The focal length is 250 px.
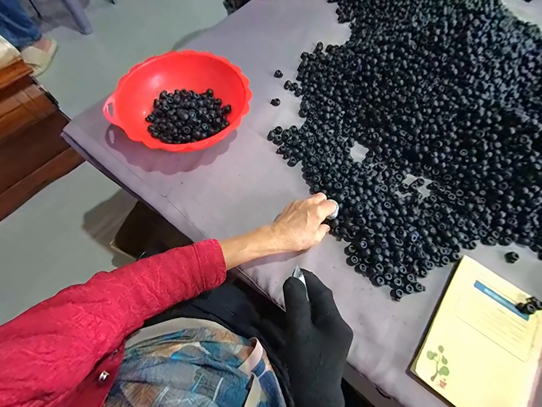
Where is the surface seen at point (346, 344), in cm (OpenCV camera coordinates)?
(7.5, 14.0, 25.1)

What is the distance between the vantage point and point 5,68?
0.736 metres

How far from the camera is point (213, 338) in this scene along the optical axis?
338mm

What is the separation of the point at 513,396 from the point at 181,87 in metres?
0.760

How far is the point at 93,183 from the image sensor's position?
1111 millimetres

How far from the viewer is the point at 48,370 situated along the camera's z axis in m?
0.202

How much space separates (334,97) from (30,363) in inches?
23.78

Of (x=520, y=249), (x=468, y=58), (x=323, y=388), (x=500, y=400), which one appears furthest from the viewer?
(x=468, y=58)

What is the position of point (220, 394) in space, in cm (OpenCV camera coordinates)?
(-5.6, 21.1, 28.0)

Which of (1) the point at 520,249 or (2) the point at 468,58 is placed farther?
(2) the point at 468,58

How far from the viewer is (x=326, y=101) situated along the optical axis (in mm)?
556

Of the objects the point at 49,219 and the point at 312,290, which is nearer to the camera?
the point at 312,290

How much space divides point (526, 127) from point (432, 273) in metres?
0.312

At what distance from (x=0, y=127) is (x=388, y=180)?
118.5cm

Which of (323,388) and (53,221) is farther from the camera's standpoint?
(53,221)

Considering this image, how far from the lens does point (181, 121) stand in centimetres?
47.9

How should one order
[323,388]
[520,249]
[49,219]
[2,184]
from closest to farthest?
1. [323,388]
2. [520,249]
3. [2,184]
4. [49,219]

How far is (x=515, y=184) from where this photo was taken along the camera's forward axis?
0.446 m

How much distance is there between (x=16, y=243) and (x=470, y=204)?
1.523m

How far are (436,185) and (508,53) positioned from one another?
342 mm

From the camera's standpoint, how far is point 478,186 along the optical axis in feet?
1.512

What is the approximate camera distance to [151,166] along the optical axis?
48.7cm

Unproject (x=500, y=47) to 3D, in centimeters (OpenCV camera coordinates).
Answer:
(48.1, -32.6, 52.9)
